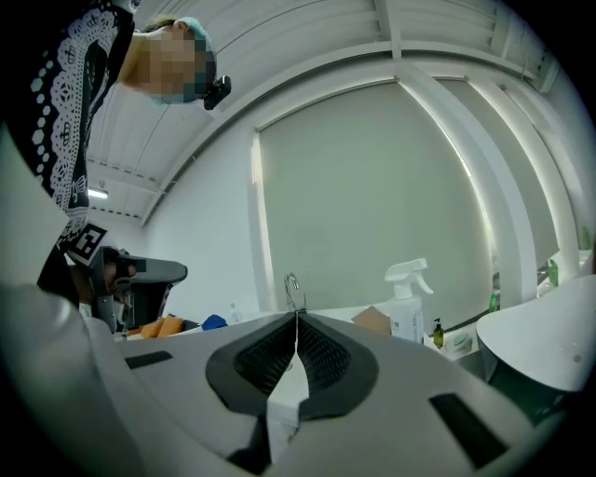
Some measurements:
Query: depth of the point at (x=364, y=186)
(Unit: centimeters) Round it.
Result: 81
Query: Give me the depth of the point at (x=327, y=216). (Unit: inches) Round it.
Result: 35
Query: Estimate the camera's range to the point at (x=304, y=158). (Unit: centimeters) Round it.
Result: 101
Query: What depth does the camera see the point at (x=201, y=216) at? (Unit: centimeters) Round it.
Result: 123
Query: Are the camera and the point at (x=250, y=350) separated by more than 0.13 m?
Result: no
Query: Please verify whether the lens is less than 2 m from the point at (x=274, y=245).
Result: yes
